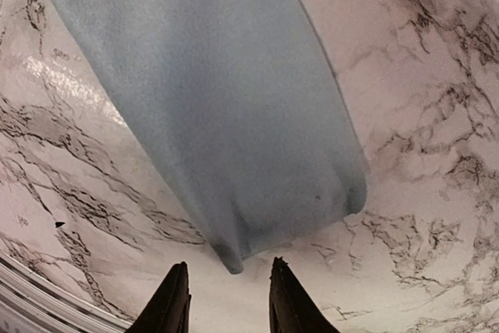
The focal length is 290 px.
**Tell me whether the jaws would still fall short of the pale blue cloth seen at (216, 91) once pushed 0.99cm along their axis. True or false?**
True.

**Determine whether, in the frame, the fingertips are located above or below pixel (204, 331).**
Above.

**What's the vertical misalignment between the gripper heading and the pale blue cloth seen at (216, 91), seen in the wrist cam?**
Up: 6cm.

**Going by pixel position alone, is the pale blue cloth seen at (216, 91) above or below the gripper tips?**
Above.

